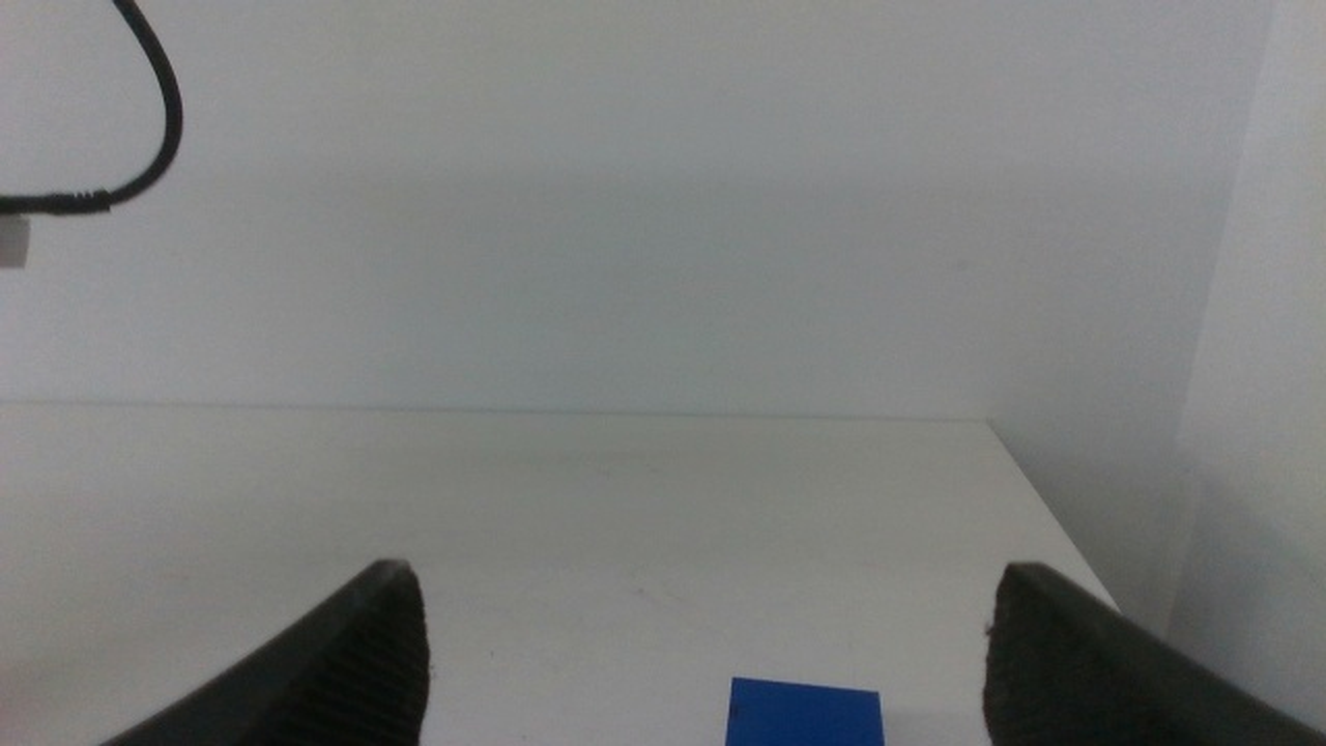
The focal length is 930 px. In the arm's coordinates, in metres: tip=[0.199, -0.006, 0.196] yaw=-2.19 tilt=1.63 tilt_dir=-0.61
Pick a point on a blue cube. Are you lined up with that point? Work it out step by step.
Blue cube: at (806, 711)
Going straight down, the gripper lands: below the image
Offset right in the image ≈ 0.043 m
Offset up in the image ≈ 0.176 m
Image right, in the arm's axes = (cos(yaw), sin(yaw)) = (cos(-2.19), sin(-2.19)) = (-0.580, -0.814)
Image up, in the arm's axes = (-sin(yaw), cos(yaw)) = (0.814, -0.580)
Move = offset right × image right + offset up × image up = 0.043 × (-0.580, -0.814) + 0.176 × (0.814, -0.580) = (0.118, -0.137) m
Target = tip + move = (0.199, -0.006) + (0.118, -0.137) = (0.317, -0.143) m
Distance to move = √(0.118² + (-0.137)²) = 0.181 m
Lined up (within 0.02 m)? 0.181 ≥ 0.02, so no
